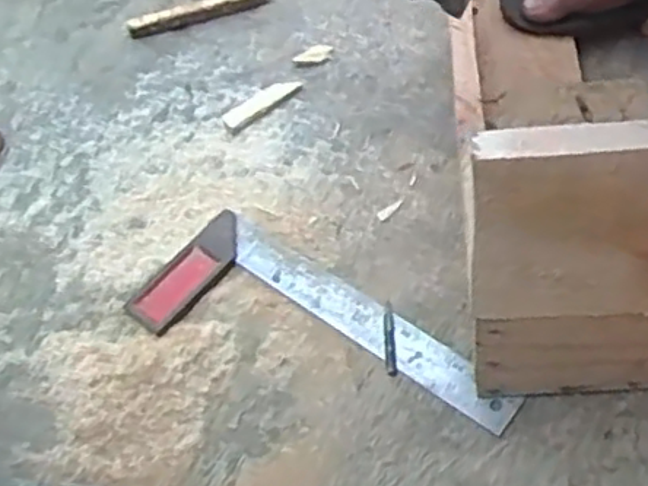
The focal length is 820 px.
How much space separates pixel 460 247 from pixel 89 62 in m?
0.430

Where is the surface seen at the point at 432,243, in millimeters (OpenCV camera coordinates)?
(90, 0, 677)

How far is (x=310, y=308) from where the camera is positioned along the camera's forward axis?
664mm

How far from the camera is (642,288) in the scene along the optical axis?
1.521 ft

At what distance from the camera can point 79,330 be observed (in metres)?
0.684

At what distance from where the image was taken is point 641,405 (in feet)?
1.878

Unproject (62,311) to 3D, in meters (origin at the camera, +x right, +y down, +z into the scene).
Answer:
(-0.208, 0.055, 0.697)

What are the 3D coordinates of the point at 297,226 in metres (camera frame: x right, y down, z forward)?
(-0.022, -0.014, 0.710)

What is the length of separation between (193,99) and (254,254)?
196mm

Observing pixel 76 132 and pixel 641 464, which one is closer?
pixel 641 464

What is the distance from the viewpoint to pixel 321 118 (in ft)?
2.540

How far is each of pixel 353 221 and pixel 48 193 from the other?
0.908 ft

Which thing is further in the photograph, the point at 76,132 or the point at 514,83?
the point at 76,132

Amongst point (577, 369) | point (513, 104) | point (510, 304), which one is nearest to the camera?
point (510, 304)

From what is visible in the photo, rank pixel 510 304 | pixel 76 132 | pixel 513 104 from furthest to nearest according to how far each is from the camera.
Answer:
pixel 76 132
pixel 513 104
pixel 510 304

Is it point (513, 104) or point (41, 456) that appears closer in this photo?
point (41, 456)

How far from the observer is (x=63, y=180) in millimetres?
773

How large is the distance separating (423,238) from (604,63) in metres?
0.251

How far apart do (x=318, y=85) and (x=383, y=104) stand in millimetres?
68

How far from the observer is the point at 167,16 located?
0.866 m

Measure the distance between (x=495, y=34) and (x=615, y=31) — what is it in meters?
0.113

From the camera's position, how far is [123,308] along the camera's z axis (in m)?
0.689

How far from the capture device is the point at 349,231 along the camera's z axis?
69.9 cm
